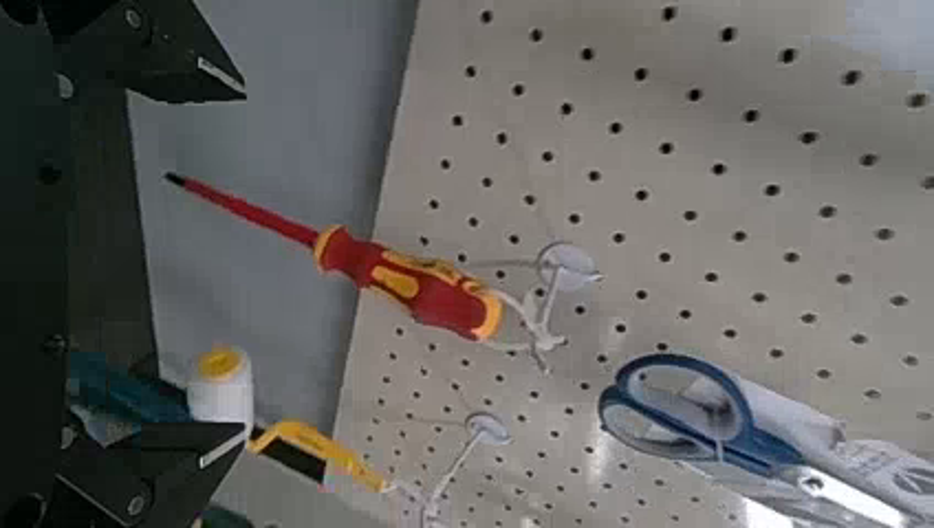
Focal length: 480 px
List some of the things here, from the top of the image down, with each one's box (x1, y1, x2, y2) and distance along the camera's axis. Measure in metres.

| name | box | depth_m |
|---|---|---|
| white pegboard | [337, 0, 934, 528] | 0.251 |
| red yellow screwdriver | [165, 174, 502, 341] | 0.231 |
| white hook | [485, 242, 604, 374] | 0.302 |
| white bottle yellow cap | [187, 345, 253, 433] | 0.318 |
| blue handled scissors | [599, 354, 804, 477] | 0.217 |
| yellow tool | [247, 420, 390, 493] | 0.346 |

